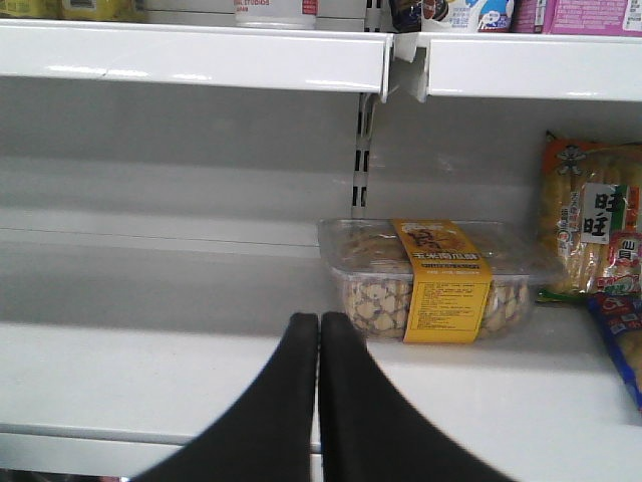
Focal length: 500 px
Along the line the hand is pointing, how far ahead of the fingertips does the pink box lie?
0.249 metres
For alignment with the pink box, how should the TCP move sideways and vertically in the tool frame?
0.171 metres right, 0.078 metres up
